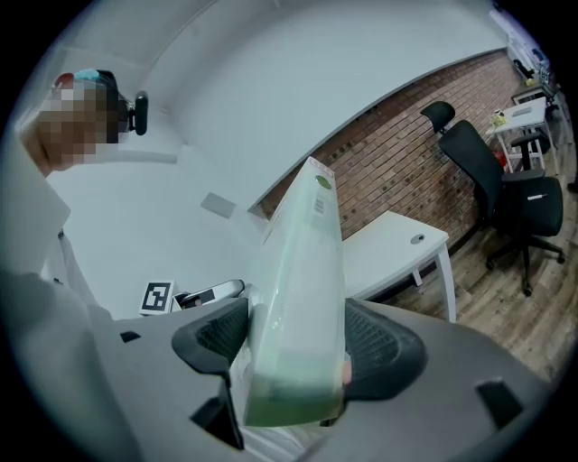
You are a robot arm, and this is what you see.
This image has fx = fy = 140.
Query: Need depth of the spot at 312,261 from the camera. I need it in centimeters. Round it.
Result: 10 centimeters from the camera.
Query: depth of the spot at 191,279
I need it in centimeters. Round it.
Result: Depth: 60 centimeters.
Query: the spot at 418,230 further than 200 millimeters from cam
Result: Yes
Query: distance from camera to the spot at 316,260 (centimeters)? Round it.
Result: Around 10 centimeters.
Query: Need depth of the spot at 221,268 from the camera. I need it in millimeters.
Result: The camera is 772 millimeters from the spot at 221,268.
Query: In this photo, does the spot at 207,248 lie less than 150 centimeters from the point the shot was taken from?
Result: Yes
